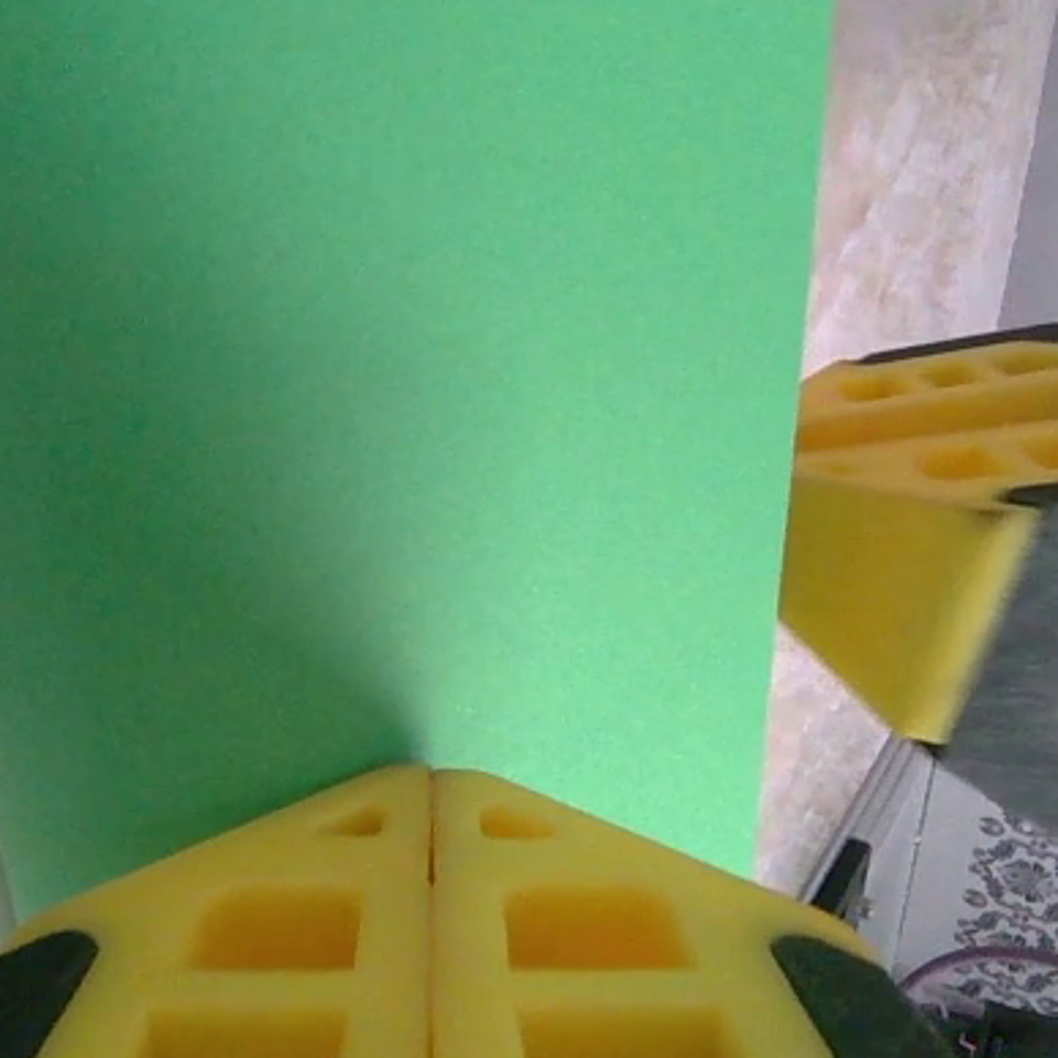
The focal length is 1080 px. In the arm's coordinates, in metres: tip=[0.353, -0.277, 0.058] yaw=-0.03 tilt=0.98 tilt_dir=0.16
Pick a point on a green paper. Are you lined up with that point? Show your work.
Green paper: at (328, 134)
Going straight down, the gripper lands at: (117, 680)
Gap right in the image ≈ -0.004 m
Gap up in the image ≈ 0.058 m
Image right, in the arm's axes = (cos(yaw), sin(yaw)) = (cos(-0.03), sin(-0.03)) = (1.000, -0.030)
Image up, in the arm's axes = (-sin(yaw), cos(yaw)) = (0.030, 1.000)
Move = gap right × image right + gap up × image up = -0.004 × (1.000, -0.030) + 0.058 × (0.030, 1.000) = (-0.002, 0.058) m
Target = tip + move = (0.353, -0.277) + (-0.002, 0.058) = (0.351, -0.219) m
Distance to move = √((-0.002)² + 0.058²) = 0.058 m
Lined up (within 0.02 m)? 0.058 ≥ 0.02, so no
